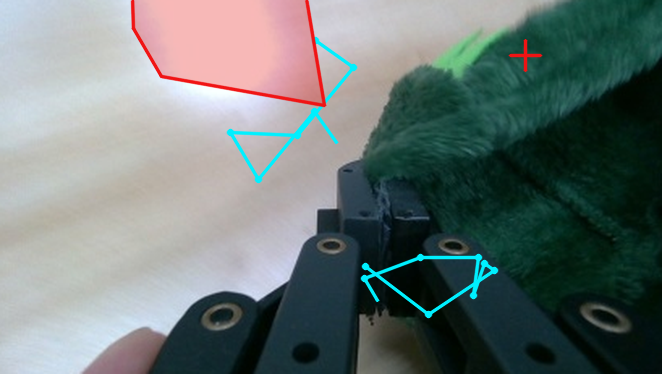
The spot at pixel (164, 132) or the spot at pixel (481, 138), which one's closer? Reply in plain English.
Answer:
The spot at pixel (481, 138) is nearer the lens.
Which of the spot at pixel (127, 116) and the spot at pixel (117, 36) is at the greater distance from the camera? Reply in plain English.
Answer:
The spot at pixel (117, 36) is deeper.
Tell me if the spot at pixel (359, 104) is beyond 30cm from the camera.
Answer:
nope
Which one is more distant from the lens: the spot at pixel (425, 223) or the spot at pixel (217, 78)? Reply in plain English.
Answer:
The spot at pixel (217, 78) sits farther back.
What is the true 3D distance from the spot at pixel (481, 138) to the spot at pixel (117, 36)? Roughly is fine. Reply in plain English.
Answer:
Looks like 19cm.
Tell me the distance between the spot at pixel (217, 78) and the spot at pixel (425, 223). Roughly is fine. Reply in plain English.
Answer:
14cm
